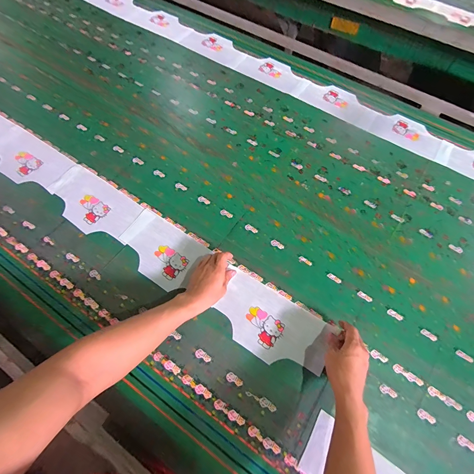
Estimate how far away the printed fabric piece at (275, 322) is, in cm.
58.4
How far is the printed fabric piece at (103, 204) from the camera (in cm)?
70.5
